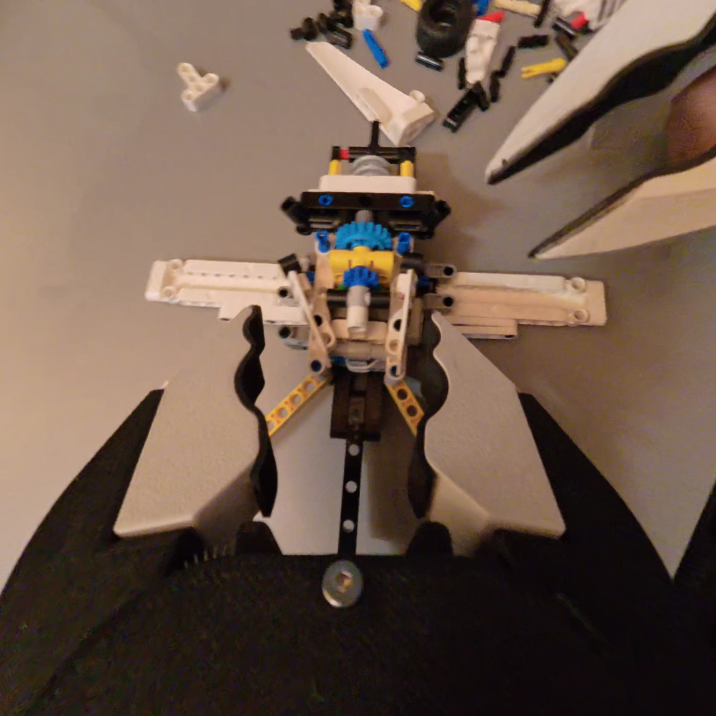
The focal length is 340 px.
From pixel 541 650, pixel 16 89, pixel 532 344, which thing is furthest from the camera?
pixel 16 89

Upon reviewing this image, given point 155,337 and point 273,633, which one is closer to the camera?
point 273,633

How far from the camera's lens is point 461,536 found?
0.07 m

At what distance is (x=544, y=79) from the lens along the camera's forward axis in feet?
0.62

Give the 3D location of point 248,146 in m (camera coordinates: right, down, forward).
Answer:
(-0.065, -0.125, 0.196)

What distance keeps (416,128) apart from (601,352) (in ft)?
0.50

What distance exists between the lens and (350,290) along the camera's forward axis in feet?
0.43

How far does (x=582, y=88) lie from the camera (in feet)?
0.29

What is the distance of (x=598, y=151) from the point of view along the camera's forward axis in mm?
186

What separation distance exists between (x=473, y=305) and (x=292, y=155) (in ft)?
0.44

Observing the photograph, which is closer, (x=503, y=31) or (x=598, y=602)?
(x=598, y=602)

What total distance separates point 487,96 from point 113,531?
9.79 inches

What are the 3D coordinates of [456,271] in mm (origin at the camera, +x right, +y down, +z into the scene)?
(52, -47, 185)

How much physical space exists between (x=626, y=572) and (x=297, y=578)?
0.172 ft

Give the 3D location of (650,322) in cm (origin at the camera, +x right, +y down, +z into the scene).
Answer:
(14.8, -1.9, 17.9)

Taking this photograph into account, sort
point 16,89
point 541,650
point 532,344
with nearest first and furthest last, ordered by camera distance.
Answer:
1. point 541,650
2. point 532,344
3. point 16,89

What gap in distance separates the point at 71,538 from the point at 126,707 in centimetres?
3.1

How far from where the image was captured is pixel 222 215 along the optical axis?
19.4 cm

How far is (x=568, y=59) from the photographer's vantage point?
0.19m

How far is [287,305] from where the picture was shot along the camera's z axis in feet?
0.59

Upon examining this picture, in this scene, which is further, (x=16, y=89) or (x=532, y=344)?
(x=16, y=89)

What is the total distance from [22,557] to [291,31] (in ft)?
0.86

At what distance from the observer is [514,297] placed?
0.18 metres
